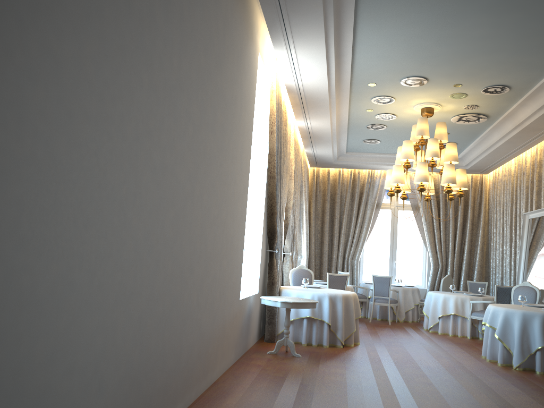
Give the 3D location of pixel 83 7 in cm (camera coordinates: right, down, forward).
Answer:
(-86, -90, 216)

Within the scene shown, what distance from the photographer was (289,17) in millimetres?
5392

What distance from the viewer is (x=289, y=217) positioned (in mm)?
9958

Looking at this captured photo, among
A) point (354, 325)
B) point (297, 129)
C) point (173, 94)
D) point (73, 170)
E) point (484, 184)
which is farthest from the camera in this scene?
point (484, 184)

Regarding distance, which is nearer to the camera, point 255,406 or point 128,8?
point 128,8

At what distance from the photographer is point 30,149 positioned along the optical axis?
1847mm

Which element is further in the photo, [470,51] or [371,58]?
[371,58]

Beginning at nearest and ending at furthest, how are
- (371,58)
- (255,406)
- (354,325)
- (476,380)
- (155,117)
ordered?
1. (155,117)
2. (255,406)
3. (476,380)
4. (371,58)
5. (354,325)

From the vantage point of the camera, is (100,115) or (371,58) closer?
(100,115)

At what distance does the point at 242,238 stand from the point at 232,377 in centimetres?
166

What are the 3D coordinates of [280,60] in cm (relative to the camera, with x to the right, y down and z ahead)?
(12, -200, 658)

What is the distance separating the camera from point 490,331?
7.19 m

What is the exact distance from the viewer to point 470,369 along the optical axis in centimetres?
644

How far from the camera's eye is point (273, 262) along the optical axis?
25.7 feet

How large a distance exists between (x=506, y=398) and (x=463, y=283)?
8.20 meters

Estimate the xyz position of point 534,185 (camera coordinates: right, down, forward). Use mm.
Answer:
(5562, -400, 9995)

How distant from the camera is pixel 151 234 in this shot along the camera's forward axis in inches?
121

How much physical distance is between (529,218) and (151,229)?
9043 millimetres

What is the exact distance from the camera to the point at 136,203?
2.82 m

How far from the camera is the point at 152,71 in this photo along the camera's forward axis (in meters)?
2.95

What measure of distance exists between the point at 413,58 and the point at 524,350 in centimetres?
444

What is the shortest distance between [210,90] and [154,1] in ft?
4.32

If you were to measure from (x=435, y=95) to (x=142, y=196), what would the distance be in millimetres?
6673
